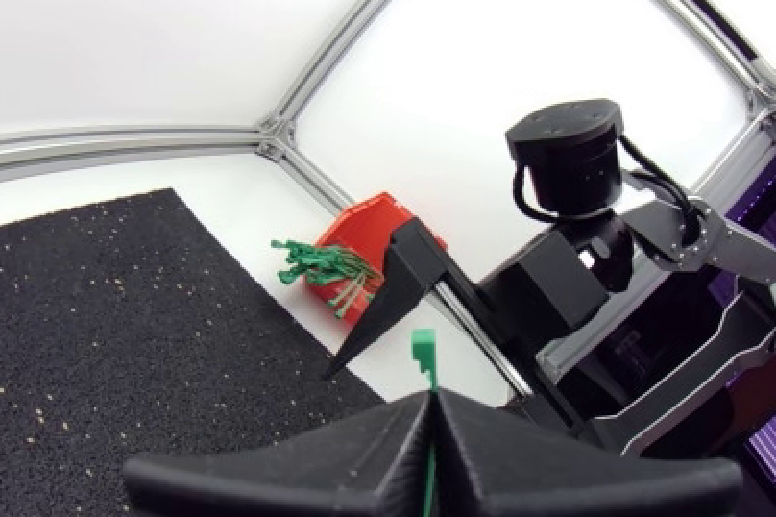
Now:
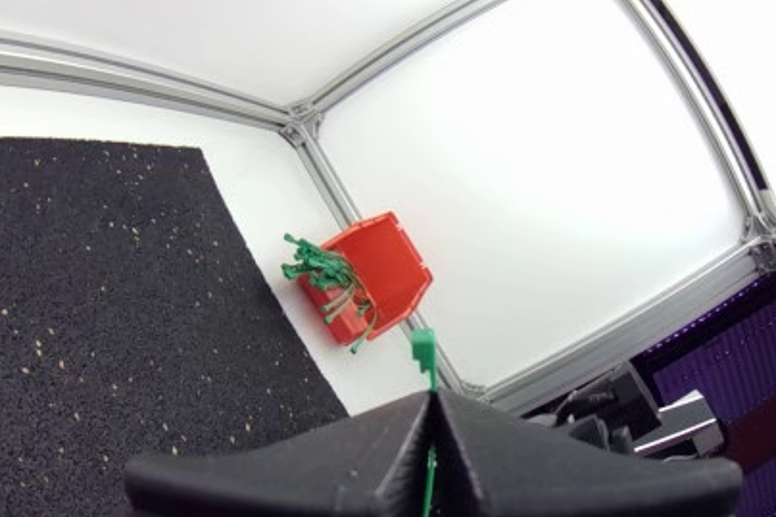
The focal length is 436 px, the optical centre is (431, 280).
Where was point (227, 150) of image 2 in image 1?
[201, 182]
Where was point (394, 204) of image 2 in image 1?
[389, 185]
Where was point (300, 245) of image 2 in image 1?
[290, 247]
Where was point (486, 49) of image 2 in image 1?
[431, 5]
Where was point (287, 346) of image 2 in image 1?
[305, 353]
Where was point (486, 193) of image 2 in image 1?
[477, 145]
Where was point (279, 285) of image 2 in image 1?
[284, 294]
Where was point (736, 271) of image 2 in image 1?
[754, 150]
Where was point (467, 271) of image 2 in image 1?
[482, 229]
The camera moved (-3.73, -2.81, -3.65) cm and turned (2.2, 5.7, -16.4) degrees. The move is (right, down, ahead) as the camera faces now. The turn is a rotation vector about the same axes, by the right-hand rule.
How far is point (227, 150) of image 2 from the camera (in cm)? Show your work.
Match in image 1: (201, 182)
Lens distortion: too large to triangulate
Depth by eye ≈ 59.5 cm
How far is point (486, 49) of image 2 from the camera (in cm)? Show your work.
Match in image 1: (431, 5)
Lens distortion: too large to triangulate
Depth by eye ≈ 77.7 cm
